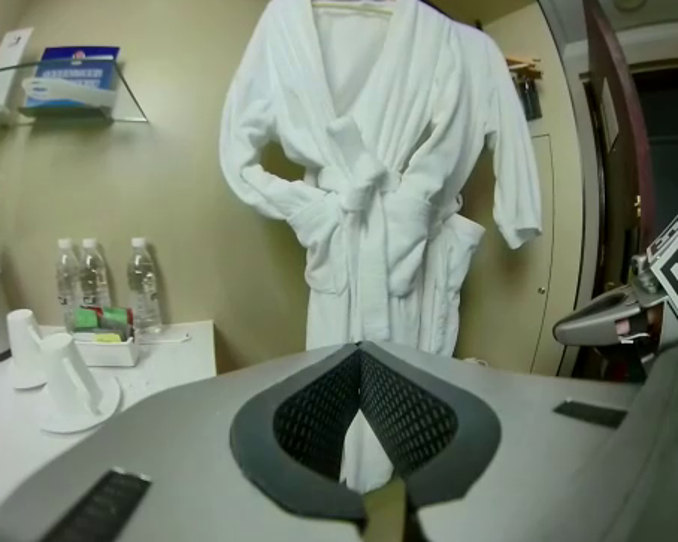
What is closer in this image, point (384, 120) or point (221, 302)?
point (384, 120)

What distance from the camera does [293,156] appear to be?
14.03 inches

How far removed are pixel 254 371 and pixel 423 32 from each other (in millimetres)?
592

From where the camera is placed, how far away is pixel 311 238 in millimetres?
342

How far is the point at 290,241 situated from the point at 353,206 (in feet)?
1.079

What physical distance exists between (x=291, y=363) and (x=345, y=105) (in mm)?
409

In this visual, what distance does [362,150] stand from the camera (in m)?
0.286

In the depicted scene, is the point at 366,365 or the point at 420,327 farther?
the point at 420,327

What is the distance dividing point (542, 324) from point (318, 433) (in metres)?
0.894

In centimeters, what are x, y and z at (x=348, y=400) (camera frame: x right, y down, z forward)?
(0.4, 6.2, 10.3)

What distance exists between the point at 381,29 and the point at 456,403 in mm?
545

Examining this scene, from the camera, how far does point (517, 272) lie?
67.6 centimetres

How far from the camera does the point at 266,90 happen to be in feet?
1.079

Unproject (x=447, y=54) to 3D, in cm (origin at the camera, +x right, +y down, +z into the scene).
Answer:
(22.8, -45.6, 31.4)

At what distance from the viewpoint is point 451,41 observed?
309 mm

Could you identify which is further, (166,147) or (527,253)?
(527,253)

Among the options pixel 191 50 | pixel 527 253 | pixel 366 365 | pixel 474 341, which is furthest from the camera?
pixel 474 341

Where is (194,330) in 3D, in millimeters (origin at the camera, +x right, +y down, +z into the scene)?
(-334, 147, 486)

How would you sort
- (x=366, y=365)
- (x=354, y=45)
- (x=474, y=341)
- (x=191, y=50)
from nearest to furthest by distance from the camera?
(x=366, y=365)
(x=354, y=45)
(x=191, y=50)
(x=474, y=341)

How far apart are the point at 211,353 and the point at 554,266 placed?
38.15 inches

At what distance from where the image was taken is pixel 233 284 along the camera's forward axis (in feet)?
1.807

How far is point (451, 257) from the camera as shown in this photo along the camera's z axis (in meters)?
0.424

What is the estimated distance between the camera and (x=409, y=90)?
31.0 cm
